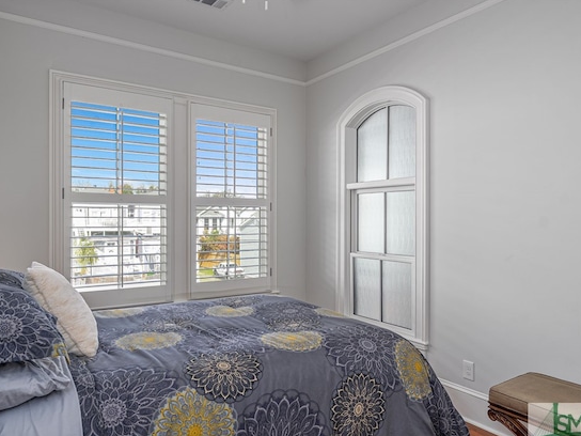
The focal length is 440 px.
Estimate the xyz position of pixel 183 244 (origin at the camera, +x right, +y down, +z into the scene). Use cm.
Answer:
(-89, 22, 368)

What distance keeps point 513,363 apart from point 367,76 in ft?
7.87

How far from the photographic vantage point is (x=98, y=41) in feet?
10.9

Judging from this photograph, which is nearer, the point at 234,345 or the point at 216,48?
the point at 234,345

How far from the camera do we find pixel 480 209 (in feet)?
9.25

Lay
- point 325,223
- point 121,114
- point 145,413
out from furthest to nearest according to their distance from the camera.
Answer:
point 325,223, point 121,114, point 145,413

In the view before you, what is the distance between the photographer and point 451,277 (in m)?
2.98

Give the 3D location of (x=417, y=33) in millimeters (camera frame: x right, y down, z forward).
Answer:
(926, -1347, 3247)

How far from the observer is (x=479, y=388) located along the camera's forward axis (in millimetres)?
2812

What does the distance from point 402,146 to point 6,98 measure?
2.81 metres

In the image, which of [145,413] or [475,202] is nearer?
[145,413]

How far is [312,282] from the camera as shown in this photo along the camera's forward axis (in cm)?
426

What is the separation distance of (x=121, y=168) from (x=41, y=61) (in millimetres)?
882

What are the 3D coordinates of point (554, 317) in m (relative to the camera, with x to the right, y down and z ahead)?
(1.46, 0.55, 2.44)

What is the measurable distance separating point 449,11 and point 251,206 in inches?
85.8

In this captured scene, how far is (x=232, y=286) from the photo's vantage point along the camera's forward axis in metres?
3.91

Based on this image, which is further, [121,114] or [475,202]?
[121,114]

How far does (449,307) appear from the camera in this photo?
3.00 meters

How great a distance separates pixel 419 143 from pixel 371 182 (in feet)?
1.92

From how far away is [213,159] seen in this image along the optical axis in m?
3.80

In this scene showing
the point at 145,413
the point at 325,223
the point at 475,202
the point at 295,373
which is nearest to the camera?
the point at 145,413

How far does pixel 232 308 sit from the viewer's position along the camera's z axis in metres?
2.60

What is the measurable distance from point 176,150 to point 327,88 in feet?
4.93
